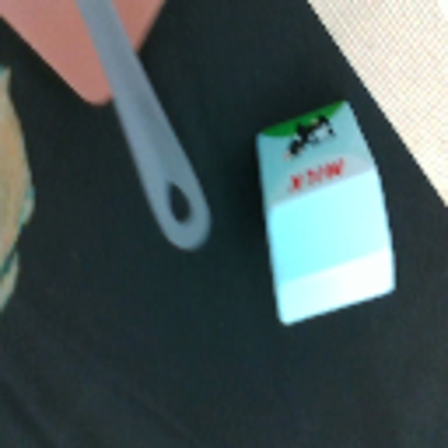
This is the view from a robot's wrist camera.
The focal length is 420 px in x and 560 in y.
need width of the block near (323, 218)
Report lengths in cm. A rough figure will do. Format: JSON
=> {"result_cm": 5}
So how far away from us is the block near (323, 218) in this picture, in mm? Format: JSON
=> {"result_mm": 195}
